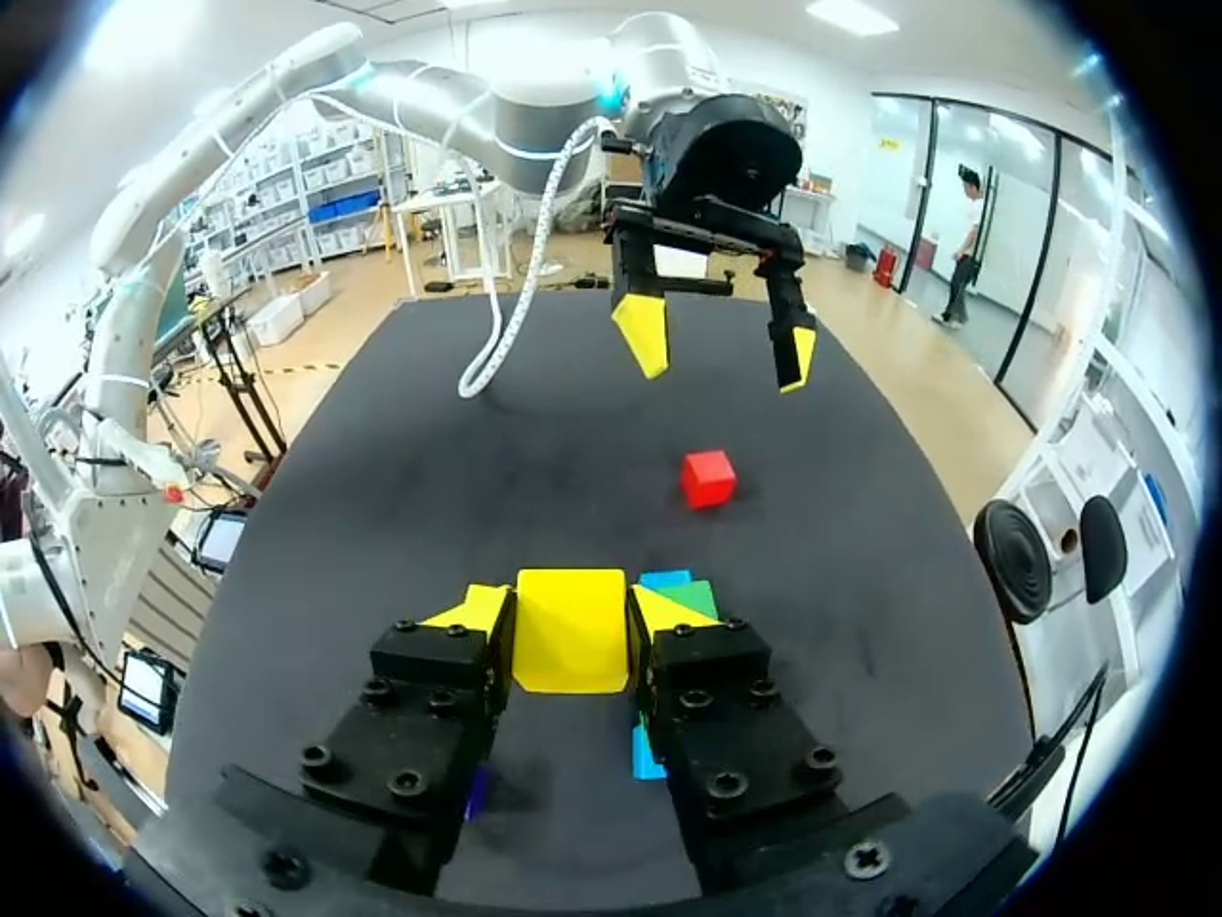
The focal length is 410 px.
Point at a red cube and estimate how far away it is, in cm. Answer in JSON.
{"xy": [707, 478], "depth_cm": 27.7}
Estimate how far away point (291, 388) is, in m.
1.76
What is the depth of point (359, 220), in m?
3.38
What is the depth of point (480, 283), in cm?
264.6
